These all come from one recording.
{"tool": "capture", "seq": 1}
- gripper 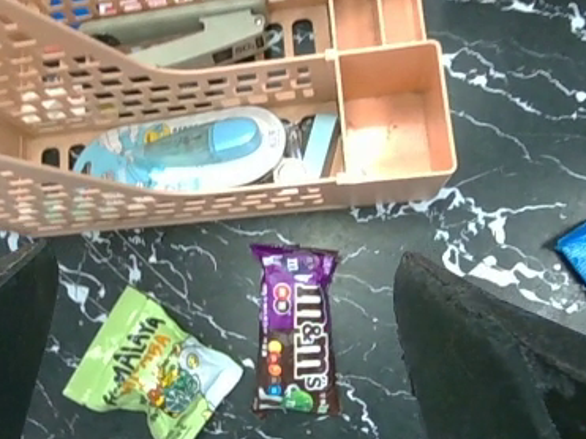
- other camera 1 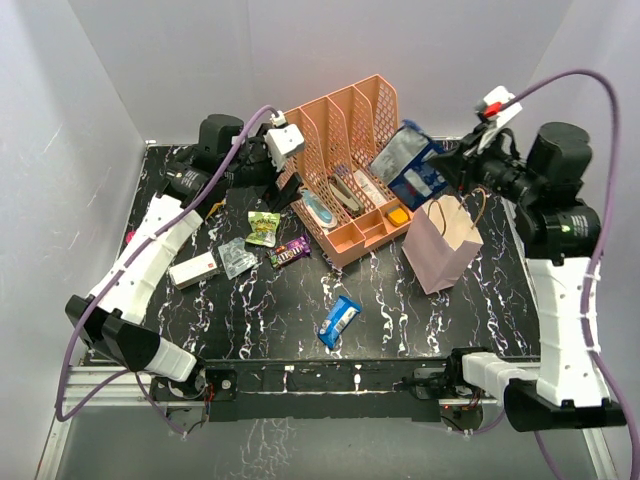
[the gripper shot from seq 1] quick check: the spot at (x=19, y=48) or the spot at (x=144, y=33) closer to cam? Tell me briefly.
The spot at (x=19, y=48), I think.
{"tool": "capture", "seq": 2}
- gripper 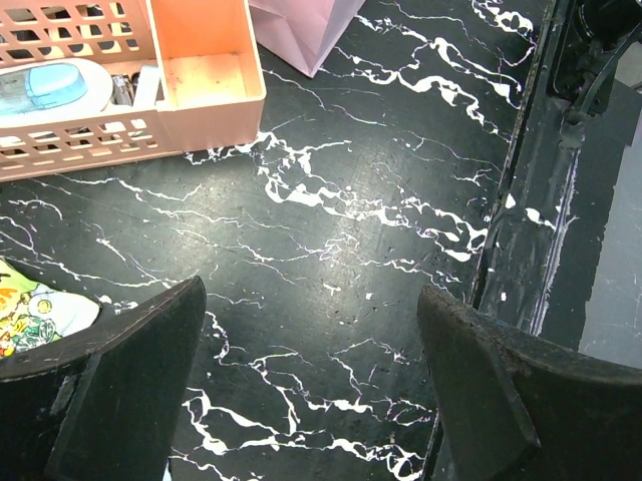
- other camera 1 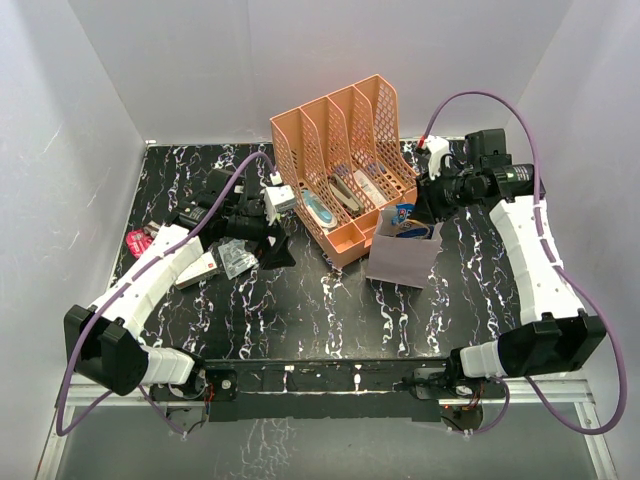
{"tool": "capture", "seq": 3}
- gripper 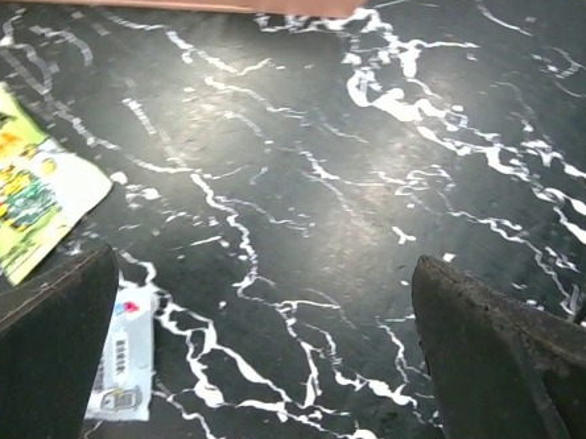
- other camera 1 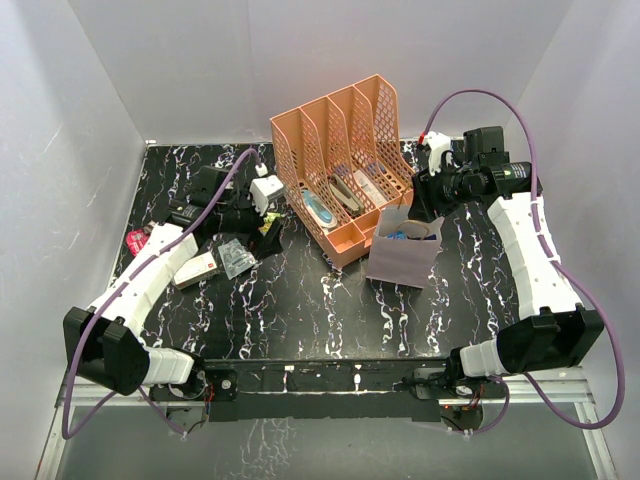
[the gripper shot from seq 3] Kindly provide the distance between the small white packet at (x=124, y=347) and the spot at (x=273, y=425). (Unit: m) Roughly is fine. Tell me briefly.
approx 0.11 metres
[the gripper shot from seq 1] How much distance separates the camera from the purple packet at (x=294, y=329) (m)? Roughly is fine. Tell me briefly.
Somewhere near 0.43 metres.
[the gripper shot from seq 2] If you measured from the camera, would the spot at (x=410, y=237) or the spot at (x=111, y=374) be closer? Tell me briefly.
Going with the spot at (x=111, y=374).
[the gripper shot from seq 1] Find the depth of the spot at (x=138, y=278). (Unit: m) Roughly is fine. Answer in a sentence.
Its depth is about 0.47 metres.
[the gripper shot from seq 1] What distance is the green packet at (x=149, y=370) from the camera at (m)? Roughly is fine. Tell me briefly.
Approximately 0.43 metres.
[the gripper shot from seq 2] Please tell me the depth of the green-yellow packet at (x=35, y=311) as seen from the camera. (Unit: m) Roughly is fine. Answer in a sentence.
That's 0.28 metres.
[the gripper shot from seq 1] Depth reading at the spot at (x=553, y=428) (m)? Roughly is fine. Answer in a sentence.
The camera is 0.08 metres from the spot at (x=553, y=428).
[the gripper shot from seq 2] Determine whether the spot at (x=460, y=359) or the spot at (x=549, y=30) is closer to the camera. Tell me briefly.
The spot at (x=460, y=359).
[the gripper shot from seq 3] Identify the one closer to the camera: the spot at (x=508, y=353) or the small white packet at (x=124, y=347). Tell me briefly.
The spot at (x=508, y=353), by the look of it.
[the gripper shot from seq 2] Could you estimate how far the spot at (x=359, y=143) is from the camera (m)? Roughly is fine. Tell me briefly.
Depth: 0.36 metres.
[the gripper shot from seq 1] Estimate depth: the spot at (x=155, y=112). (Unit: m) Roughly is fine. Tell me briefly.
Depth: 0.46 metres.
